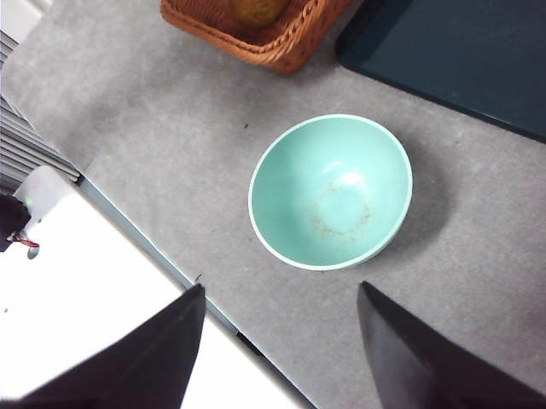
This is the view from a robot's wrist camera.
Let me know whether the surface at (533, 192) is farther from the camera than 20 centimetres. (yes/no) Yes.
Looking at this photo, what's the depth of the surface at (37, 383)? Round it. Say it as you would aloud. Thirty-eight centimetres.
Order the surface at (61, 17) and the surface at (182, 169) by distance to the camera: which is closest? The surface at (182, 169).
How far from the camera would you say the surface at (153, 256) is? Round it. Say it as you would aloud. Thirty-nine centimetres.
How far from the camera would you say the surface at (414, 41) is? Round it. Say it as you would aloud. Thirty-five centimetres.
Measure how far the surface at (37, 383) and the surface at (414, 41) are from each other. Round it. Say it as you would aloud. Forty-nine centimetres.
